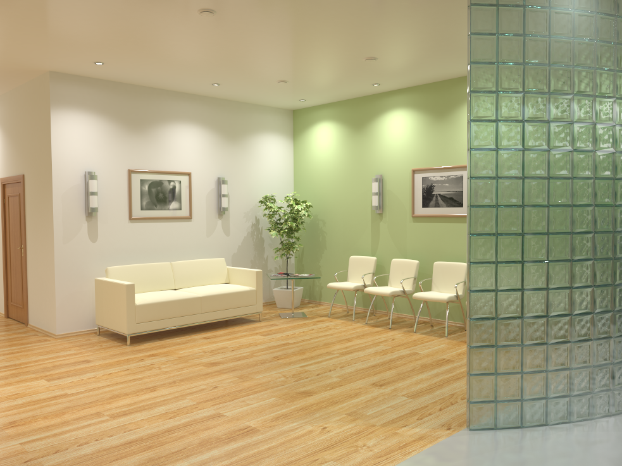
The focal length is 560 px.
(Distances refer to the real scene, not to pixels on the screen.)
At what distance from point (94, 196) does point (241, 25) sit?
3232 mm

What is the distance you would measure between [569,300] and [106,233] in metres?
5.78

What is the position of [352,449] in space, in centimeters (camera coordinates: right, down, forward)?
(27, 143, 371)

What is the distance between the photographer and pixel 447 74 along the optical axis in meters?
7.36

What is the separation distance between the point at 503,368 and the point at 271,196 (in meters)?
5.69

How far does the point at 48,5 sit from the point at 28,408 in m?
3.37

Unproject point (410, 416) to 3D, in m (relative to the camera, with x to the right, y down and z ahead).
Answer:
(0.76, 1.41, 4.28)

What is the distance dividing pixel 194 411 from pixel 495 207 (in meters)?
2.78

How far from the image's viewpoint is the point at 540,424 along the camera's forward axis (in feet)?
13.3

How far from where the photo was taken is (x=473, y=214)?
3.94 m

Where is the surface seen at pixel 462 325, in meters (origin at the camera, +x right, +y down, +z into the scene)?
(2.05, 1.25, 7.56)

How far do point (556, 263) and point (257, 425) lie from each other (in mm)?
2476

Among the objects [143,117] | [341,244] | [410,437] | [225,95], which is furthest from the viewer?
[341,244]

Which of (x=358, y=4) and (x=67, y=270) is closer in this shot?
(x=358, y=4)

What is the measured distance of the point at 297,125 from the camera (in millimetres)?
9758

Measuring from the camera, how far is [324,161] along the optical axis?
9320mm

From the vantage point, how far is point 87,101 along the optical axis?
7304mm

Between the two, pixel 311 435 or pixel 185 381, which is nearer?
pixel 311 435

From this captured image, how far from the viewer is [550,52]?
397 cm

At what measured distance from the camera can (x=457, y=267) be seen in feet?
24.4

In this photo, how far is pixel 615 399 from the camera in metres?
4.27

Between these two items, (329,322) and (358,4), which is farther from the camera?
(329,322)

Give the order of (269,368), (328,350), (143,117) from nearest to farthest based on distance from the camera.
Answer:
(269,368) → (328,350) → (143,117)
